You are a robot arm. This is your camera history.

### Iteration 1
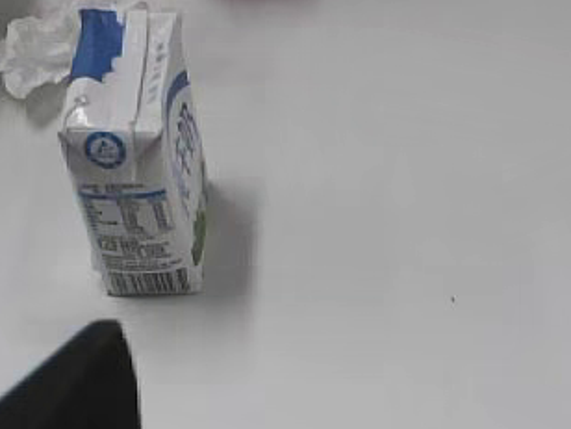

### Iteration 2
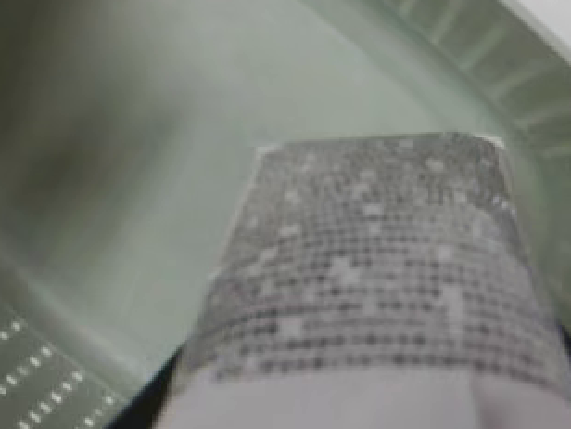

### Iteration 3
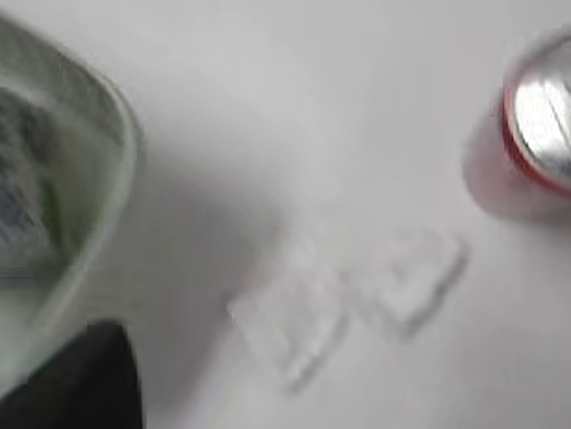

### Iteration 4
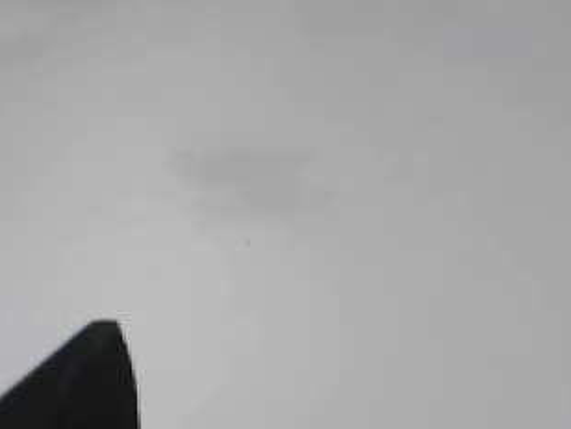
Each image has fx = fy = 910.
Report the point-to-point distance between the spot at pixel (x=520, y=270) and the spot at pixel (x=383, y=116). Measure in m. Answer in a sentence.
The estimated distance from the spot at pixel (x=383, y=116) to the spot at pixel (x=520, y=270) is 0.08 meters.
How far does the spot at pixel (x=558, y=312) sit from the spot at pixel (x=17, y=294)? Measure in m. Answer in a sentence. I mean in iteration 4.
The Euclidean distance from the spot at pixel (x=17, y=294) to the spot at pixel (x=558, y=312) measures 0.20 meters.
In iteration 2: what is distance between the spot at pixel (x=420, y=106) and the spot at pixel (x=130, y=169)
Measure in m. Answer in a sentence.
The vector from the spot at pixel (x=420, y=106) to the spot at pixel (x=130, y=169) has a length of 0.10 meters.
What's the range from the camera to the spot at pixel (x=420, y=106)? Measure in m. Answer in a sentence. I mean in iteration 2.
The spot at pixel (x=420, y=106) has a depth from the camera of 0.29 meters.
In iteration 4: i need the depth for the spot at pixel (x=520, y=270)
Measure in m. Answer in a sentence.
The depth at the spot at pixel (x=520, y=270) is 0.34 meters.
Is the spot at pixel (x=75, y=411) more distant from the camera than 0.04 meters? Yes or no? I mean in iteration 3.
yes
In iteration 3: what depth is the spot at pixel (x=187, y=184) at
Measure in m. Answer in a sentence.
The image puts the spot at pixel (x=187, y=184) at a depth of 0.42 meters.
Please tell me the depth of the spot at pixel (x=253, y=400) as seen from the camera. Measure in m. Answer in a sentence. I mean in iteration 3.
Measured from the camera, the spot at pixel (x=253, y=400) is 0.41 meters away.
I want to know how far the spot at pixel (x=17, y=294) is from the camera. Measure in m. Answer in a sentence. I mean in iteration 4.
Along the camera's viewing axis, the spot at pixel (x=17, y=294) is 0.34 meters out.
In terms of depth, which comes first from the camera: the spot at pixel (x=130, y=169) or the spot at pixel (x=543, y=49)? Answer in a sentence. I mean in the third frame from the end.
Comparing how far the spot at pixel (x=130, y=169) and the spot at pixel (x=543, y=49) are from the camera, the nearer is the spot at pixel (x=543, y=49).
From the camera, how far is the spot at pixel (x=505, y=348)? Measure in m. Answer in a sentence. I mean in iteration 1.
The camera is separated from the spot at pixel (x=505, y=348) by 0.37 meters.
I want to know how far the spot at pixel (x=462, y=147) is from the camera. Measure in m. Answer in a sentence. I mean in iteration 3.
The range from the camera to the spot at pixel (x=462, y=147) is 0.40 meters.
